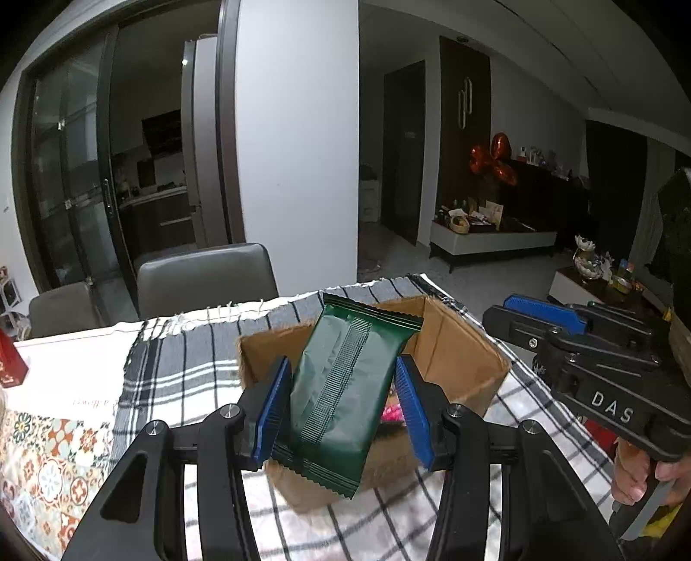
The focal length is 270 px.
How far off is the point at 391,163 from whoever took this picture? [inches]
about 118.1 inches
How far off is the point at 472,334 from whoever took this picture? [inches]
about 10.3 inches
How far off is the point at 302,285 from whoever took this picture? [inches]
about 59.5 inches
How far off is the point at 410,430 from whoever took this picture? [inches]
about 3.5 inches
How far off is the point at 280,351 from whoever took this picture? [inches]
about 10.8 inches
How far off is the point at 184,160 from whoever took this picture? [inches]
about 45.5 inches
